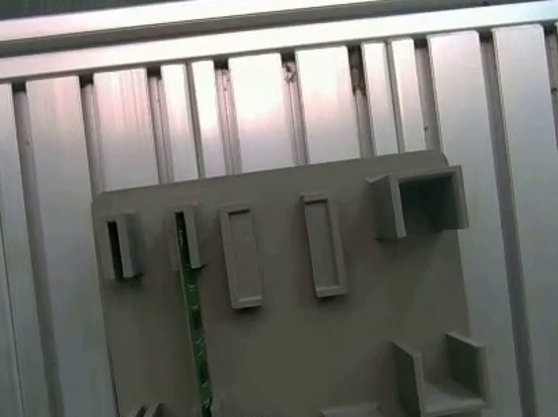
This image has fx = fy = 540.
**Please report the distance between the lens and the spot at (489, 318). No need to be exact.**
around 0.32 m

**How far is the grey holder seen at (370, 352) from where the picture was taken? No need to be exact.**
around 0.31 m

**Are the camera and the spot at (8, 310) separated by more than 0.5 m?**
no

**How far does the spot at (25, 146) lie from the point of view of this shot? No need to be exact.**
around 0.32 m

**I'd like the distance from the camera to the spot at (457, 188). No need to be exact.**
around 0.28 m

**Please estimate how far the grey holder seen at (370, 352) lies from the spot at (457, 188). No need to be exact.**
around 0.10 m

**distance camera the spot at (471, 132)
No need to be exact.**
around 0.33 m

